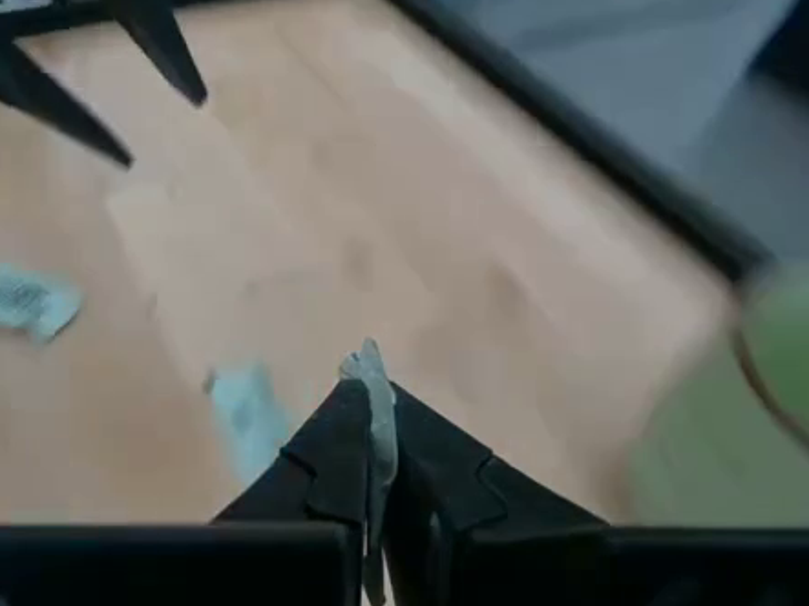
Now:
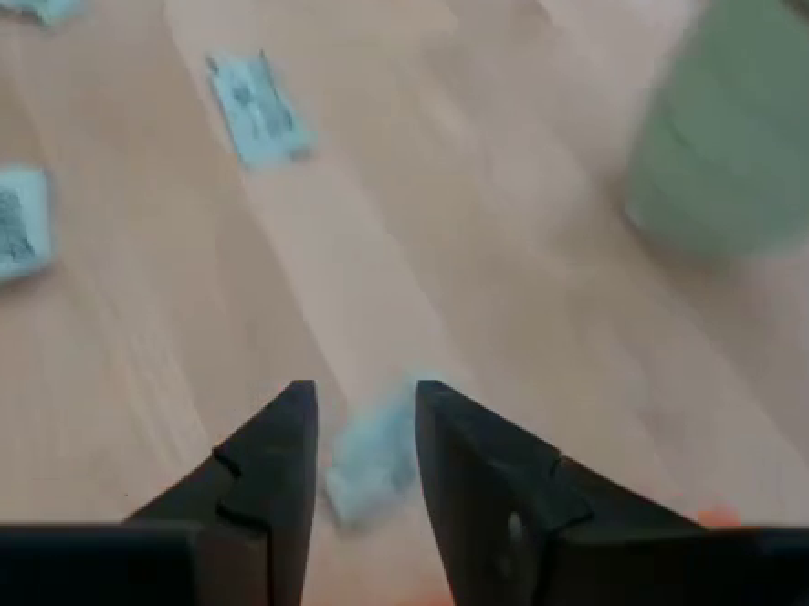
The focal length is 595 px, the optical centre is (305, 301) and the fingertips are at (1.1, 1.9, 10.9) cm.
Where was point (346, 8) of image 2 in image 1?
[333, 302]
